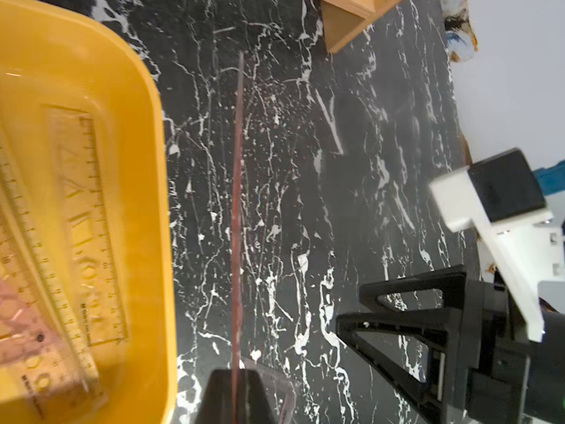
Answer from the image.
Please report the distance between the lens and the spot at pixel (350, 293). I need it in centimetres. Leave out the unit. 38.9
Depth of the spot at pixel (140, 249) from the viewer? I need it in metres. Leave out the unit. 0.203
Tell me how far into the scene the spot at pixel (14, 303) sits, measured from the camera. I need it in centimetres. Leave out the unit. 17.5
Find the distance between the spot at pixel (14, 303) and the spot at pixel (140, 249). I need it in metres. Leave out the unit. 0.080
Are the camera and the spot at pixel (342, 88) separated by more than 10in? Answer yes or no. yes
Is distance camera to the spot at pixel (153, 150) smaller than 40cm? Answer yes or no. yes
